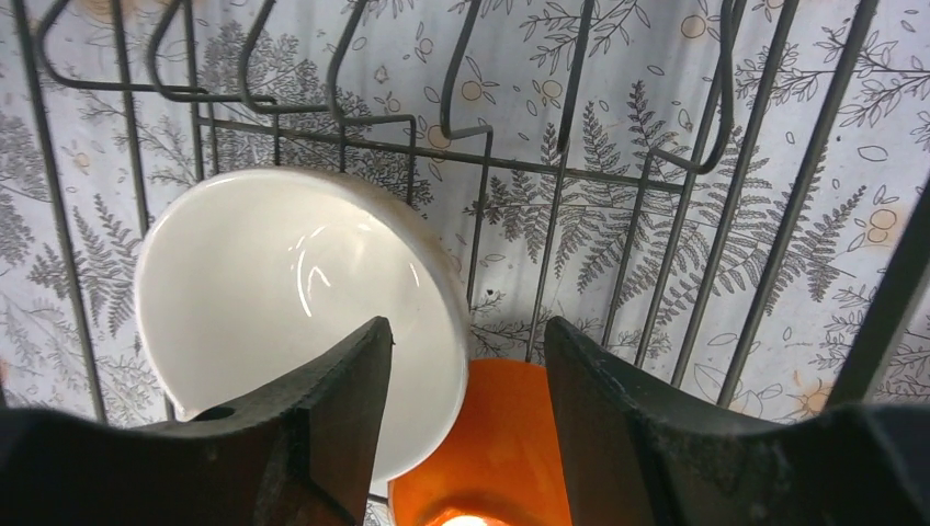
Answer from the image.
> How far does the camera sit from the orange bowl located at [498, 461]? Answer in inches.
Maybe 6.9 inches.
> Say whether the arm needs to shift left or right to align with the orange bowl located at [498, 461].
Right, that's it.
